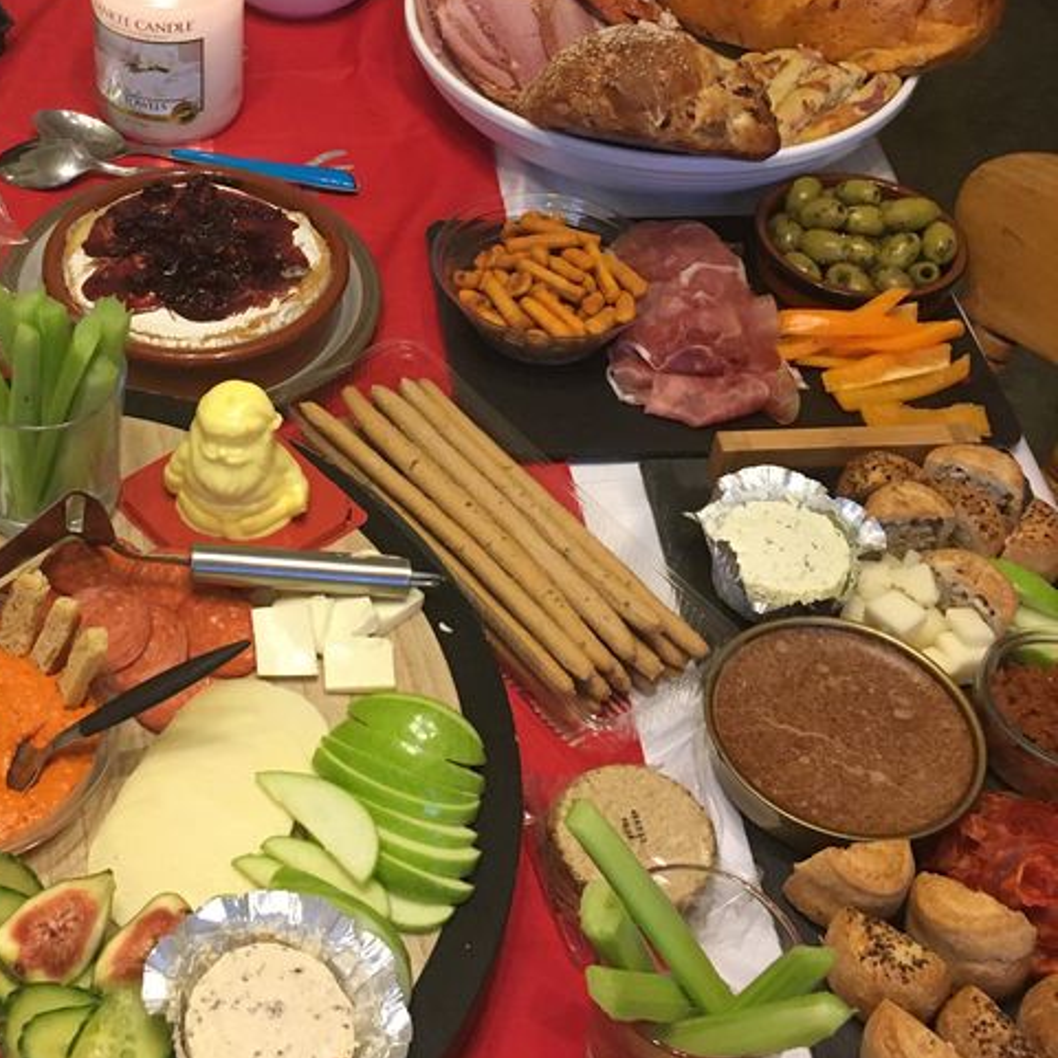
(1) What depth would a depth sensor at the camera report for the breadstick bundle seen at (507, 546)? Answer in a sentence.
Solution: The distance between the lens and the breadstick bundle seen at (507, 546) is 115.3 cm.
(2) Out of the glass of celery sticks seen at (691, 995) and the large white serving bowl seen at (599, 155), which is closer in? Answer in a sentence.
Solution: Comparing the glass of celery sticks seen at (691, 995) and the large white serving bowl seen at (599, 155), the smaller distance from the camera belongs to the glass of celery sticks.
(3) Hey, which is nearer the camera, the spot at (691, 1008) or the spot at (40, 478)? Answer in a sentence.
Solution: Between the spot at (691, 1008) and the spot at (40, 478), the one closer to the camera is the spot at (691, 1008).
(4) What is the direct line distance between the spot at (744, 803) and the glass of celery sticks seen at (691, 995)? Answer in a sentence.
Solution: As the crow flies, the spot at (744, 803) to the glass of celery sticks seen at (691, 995) is 14.8 cm.
(5) I'd like the distance from the camera to the spot at (491, 491). Answer in a sentence.
Solution: From where the picture was taken, the spot at (491, 491) is about 118.1 cm away.
(6) need distance the large white serving bowl seen at (599, 155) to the breadstick bundle seen at (507, 546)
Answer in a sentence.
Solution: Between the large white serving bowl seen at (599, 155) and the breadstick bundle seen at (507, 546), the distance is 29.8 cm.
